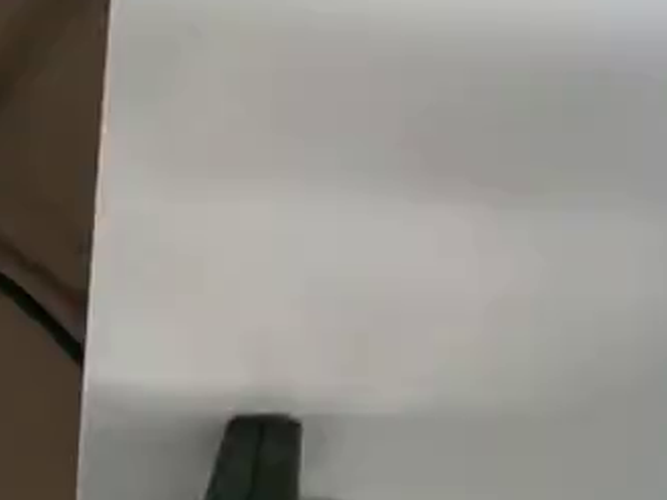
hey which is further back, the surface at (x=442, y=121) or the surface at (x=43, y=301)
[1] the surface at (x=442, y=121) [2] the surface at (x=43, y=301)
2
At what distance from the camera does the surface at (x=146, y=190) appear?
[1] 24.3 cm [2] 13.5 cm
2
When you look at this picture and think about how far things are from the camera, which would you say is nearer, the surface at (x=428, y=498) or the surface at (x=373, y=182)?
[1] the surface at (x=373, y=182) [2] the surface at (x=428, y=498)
1
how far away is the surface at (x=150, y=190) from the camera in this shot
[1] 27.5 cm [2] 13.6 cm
2
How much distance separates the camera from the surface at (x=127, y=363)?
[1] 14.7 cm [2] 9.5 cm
1
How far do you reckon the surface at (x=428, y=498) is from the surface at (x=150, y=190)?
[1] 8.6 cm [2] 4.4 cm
1
